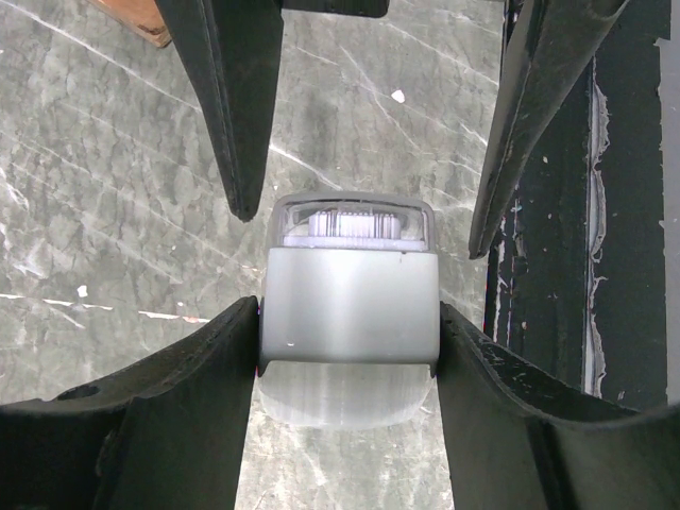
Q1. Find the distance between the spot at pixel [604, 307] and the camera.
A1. That's 29.3 cm.

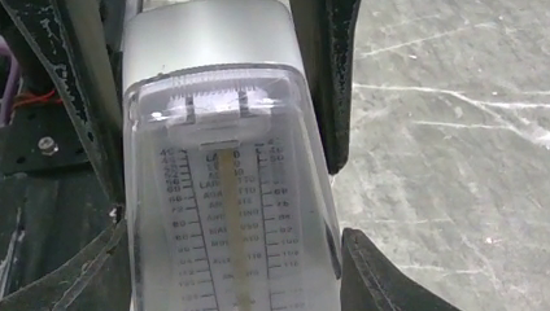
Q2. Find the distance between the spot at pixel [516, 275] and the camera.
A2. That's 29.1 cm.

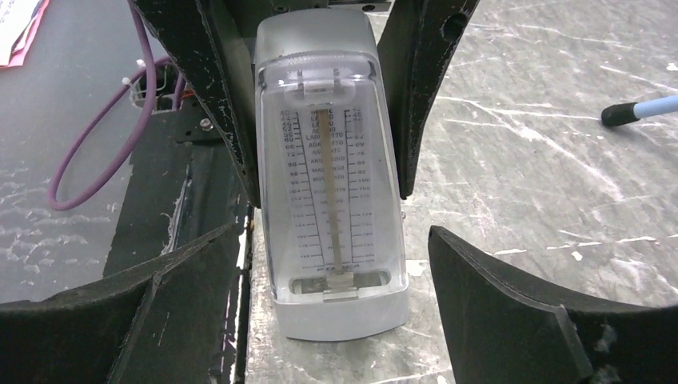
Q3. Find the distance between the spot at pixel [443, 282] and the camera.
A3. That's 12.7 cm.

